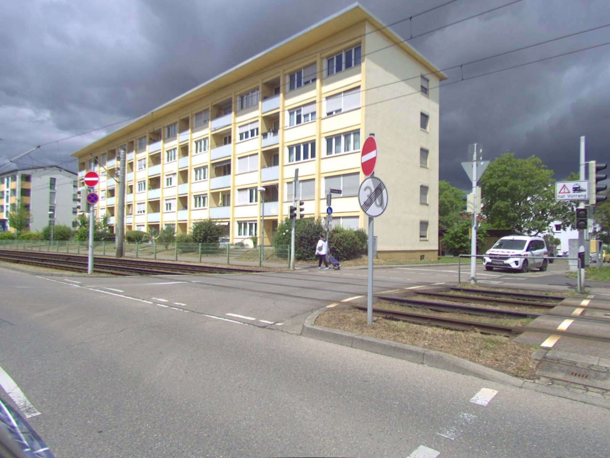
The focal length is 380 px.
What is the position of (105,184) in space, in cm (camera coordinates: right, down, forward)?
(-2844, -611, 5481)

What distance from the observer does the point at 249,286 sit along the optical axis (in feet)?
35.8

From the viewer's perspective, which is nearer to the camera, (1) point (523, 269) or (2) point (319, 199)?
(1) point (523, 269)

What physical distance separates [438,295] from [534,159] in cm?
4946

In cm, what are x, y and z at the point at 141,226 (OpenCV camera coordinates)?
(-1971, -30, 4634)

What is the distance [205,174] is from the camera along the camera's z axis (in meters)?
36.2

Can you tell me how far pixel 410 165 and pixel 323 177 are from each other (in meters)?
6.31

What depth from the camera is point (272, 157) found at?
30.6 metres

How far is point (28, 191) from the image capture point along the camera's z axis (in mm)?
72814

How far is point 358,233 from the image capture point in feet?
71.5

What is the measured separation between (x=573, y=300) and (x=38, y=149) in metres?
28.6

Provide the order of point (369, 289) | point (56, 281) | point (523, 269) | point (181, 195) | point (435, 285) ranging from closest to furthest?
point (369, 289), point (435, 285), point (56, 281), point (523, 269), point (181, 195)

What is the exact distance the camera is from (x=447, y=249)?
4642cm

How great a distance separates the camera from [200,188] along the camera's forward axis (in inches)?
1439

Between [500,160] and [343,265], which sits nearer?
[343,265]

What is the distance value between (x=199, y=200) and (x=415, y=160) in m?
21.2

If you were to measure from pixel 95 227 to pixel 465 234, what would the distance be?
43.3 meters

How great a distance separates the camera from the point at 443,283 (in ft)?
39.3

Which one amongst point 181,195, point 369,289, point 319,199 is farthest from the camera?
point 181,195

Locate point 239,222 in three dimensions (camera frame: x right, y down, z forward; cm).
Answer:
(-542, -50, 3202)

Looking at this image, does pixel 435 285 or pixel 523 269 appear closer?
pixel 435 285

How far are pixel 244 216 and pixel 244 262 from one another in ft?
29.7

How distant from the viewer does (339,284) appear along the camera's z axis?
37.3 feet
